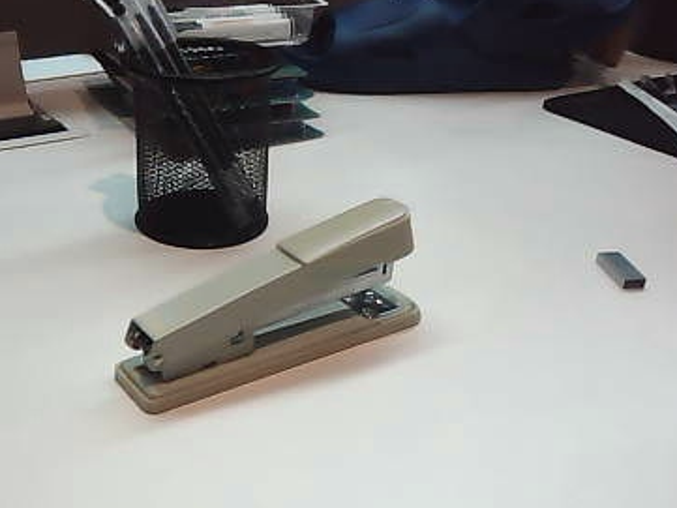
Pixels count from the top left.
(1) Before the grasp: does the stapler at pixel 312,298 fit within a 0.1 m grip aperture? (Y/N)
Solution: Y
(2) How far away from the viewer does the stapler at pixel 312,298 sit?
Solution: 0.394 m
